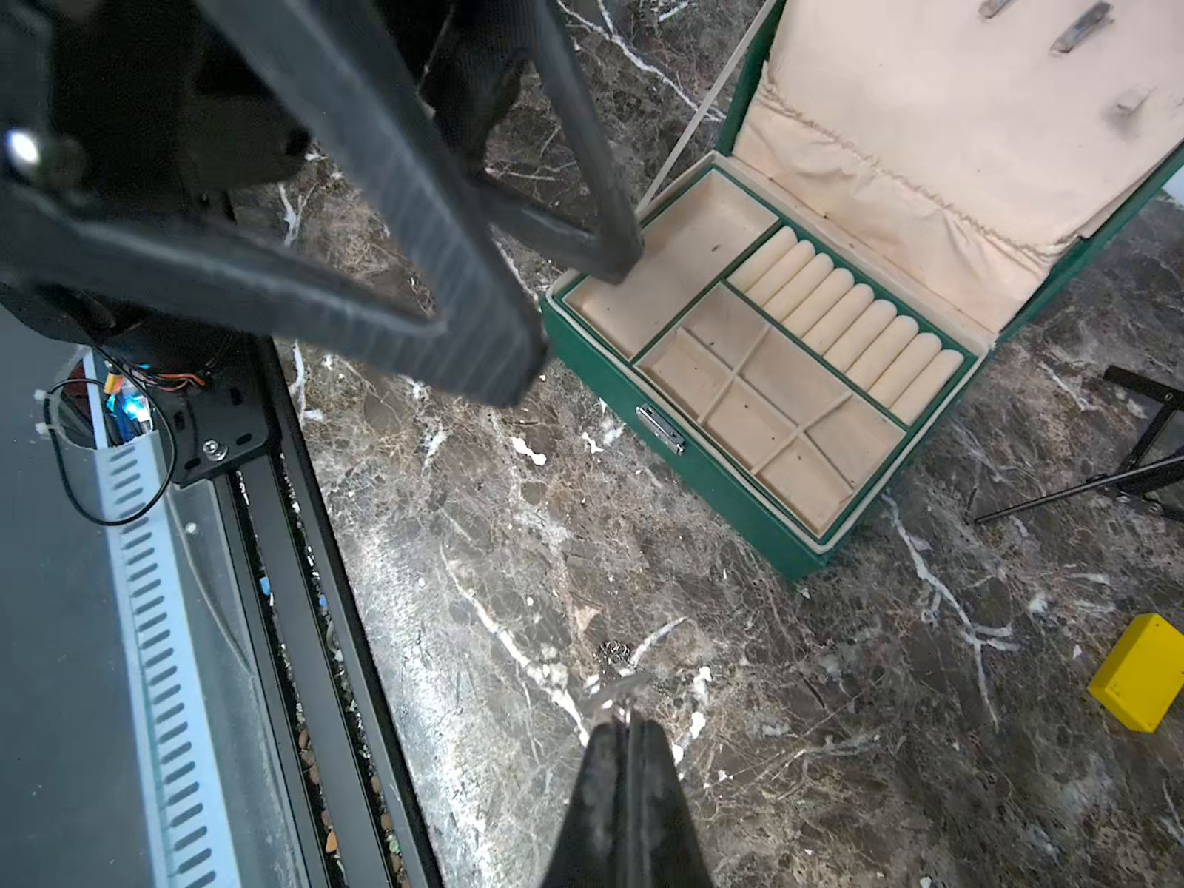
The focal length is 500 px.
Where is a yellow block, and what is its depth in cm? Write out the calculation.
Location: (1148, 667)
Endpoints: (1116, 716), (1174, 628)
Span in pixels = √((1174 − 1116)² + (716 − 628)²) = 105 px
True span ≈ 6.3 cm
Distance = focal length × true span ÷ span in pixels = 500 × 6.3 ÷ 105 = 30.0 cm
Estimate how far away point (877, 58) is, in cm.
27.3
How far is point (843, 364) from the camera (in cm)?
30.9
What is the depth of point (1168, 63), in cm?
20.5
